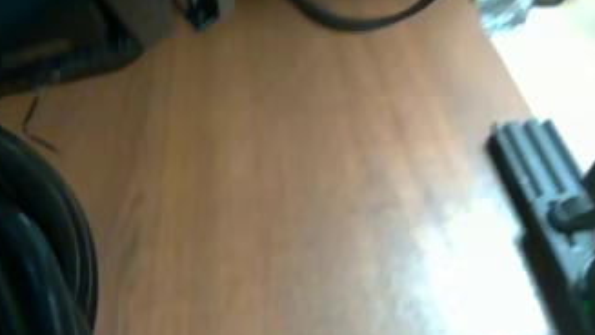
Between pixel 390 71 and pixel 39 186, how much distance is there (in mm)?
555

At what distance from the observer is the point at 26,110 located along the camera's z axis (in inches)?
24.47

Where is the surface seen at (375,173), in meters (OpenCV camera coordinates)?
(0.071, 0.006, 0.531)

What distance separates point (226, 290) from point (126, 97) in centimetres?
26.8

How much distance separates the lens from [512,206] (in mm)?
496

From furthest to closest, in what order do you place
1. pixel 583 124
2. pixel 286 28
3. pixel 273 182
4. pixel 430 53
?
pixel 583 124
pixel 286 28
pixel 430 53
pixel 273 182

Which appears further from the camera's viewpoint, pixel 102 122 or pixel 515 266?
pixel 102 122

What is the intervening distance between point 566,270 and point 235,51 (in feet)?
1.390

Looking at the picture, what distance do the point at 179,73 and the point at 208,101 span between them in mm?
60

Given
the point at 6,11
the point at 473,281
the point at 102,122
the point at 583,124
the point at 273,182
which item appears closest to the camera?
the point at 6,11

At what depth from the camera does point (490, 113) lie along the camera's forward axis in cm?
58.2

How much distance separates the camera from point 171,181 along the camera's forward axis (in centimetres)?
53.9

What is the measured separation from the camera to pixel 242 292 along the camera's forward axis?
0.452m

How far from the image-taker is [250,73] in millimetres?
646

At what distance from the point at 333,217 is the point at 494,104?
8.67 inches

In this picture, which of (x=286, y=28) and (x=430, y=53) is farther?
(x=286, y=28)

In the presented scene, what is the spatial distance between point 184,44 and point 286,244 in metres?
0.313

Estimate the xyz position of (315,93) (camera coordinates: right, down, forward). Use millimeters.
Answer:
(20, -76, 615)

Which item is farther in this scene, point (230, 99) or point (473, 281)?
point (230, 99)

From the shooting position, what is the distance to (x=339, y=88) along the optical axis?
2.037 feet

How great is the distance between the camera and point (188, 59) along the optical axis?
67.0 centimetres

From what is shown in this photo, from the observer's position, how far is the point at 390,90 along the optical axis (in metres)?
0.615

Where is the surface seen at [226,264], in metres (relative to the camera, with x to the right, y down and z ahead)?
(-0.055, 0.077, 0.471)
